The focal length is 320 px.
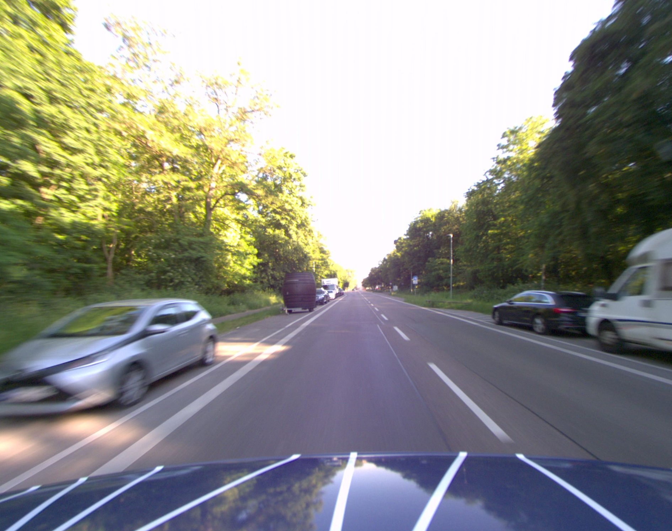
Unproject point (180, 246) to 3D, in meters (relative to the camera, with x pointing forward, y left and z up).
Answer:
(23.50, 10.77, 1.23)

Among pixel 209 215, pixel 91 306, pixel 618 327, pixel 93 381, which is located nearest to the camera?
pixel 93 381

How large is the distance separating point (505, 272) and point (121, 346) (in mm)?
32193

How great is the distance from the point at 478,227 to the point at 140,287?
103 feet

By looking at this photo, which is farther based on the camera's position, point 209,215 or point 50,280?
point 209,215

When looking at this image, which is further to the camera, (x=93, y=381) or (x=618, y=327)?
(x=618, y=327)

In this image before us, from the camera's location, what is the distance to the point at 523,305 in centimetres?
1108

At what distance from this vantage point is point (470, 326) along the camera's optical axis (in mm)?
12439

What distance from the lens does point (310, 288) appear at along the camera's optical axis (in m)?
21.9

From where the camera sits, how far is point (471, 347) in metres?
8.20

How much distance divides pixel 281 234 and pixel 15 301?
104 ft

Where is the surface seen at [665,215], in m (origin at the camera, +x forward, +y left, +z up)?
(10.97, -11.70, 1.77)

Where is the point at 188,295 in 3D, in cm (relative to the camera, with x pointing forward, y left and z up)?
(2141, 943, -197)

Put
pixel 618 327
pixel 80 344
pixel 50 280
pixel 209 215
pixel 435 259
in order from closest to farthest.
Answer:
pixel 80 344, pixel 618 327, pixel 50 280, pixel 209 215, pixel 435 259

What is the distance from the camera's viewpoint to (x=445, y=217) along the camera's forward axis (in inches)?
2142

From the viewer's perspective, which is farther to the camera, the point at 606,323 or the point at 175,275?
the point at 175,275

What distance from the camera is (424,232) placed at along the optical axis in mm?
56859

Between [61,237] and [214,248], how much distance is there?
853 centimetres

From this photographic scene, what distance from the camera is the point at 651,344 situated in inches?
237

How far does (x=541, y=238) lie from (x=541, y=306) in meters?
12.2

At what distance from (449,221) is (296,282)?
36.7m

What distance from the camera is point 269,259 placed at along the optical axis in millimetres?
41420

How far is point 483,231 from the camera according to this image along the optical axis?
119ft
